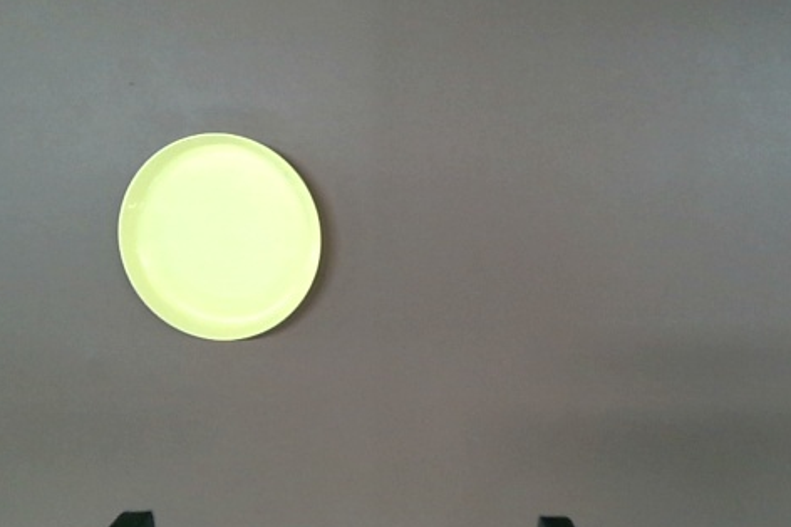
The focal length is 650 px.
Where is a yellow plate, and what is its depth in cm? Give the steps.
Pixel: (218, 230)
Edge pixels: (218, 135), (218, 339)
Size in the image = 339 - 135 = 204 px
True size: about 18.5 cm
Depth = focal length * true size / size in the image = 650 * 18.5 / 204 = 58.9 cm
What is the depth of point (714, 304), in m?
0.576
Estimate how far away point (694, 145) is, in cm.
55.7
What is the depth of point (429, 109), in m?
0.568
